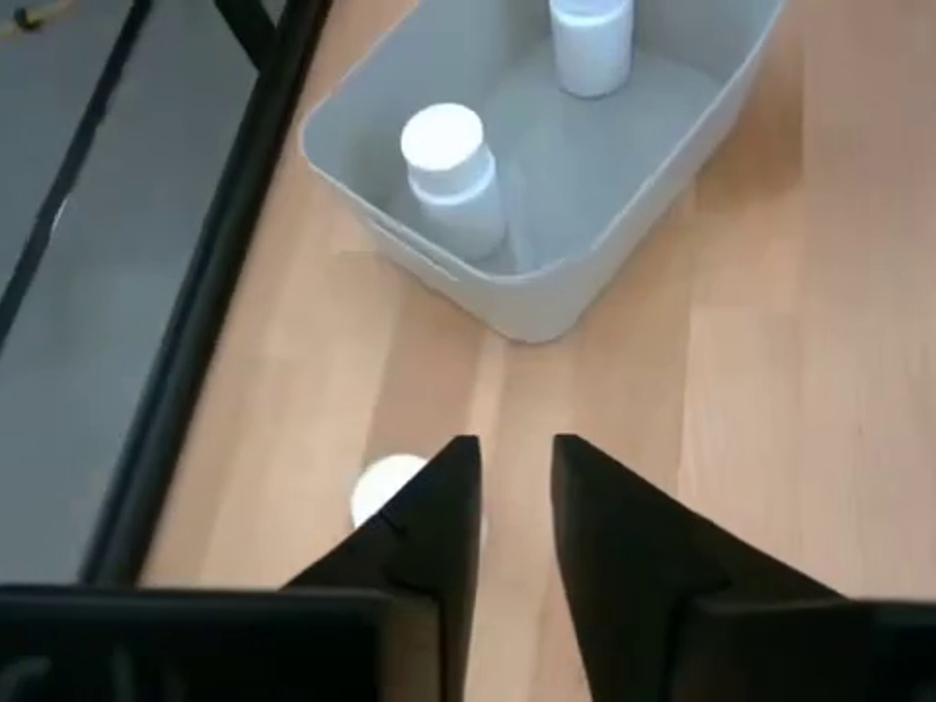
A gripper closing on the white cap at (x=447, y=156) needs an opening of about 3 centimetres.
